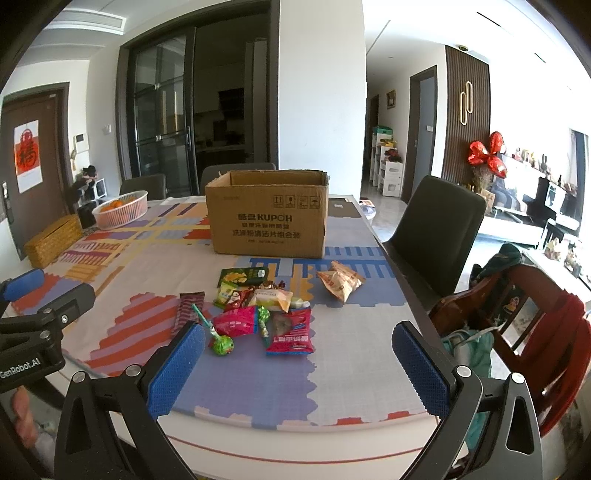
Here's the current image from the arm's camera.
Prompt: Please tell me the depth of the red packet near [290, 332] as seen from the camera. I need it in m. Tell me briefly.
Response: It's 0.276 m away.

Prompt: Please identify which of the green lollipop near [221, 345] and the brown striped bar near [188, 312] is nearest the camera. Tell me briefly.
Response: That would be the green lollipop.

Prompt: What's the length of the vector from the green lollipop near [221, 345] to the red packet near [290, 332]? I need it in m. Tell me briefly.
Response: Approximately 0.088 m.

